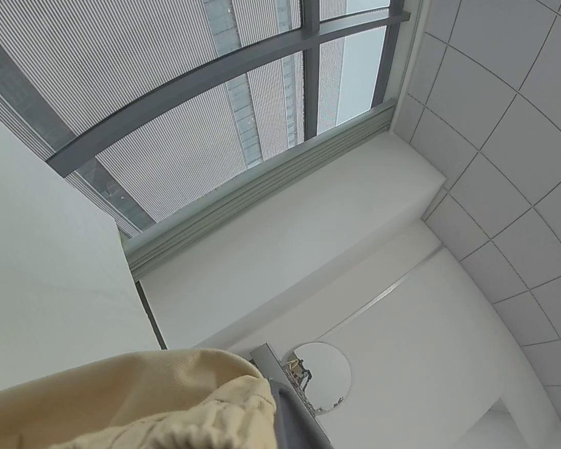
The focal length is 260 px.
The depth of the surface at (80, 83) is 1.00 meters.
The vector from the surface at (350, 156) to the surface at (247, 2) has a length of 1.62 meters.
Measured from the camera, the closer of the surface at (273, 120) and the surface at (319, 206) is the surface at (273, 120).
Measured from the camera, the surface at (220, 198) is 1.92 meters away.
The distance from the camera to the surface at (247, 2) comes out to 1.21 meters.
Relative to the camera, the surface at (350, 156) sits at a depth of 2.48 meters.
